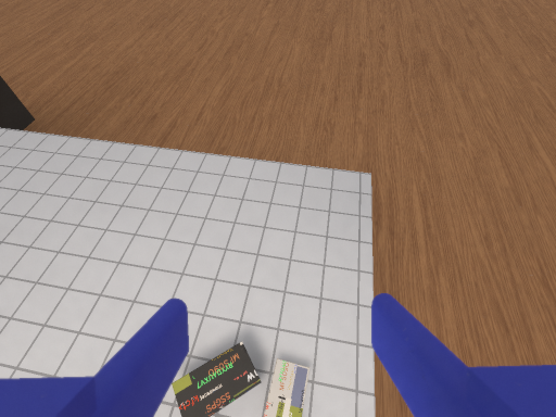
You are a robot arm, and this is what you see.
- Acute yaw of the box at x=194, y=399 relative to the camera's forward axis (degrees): 60°
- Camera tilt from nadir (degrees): 37°
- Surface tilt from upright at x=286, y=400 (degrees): 90°
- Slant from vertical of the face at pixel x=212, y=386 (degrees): 90°
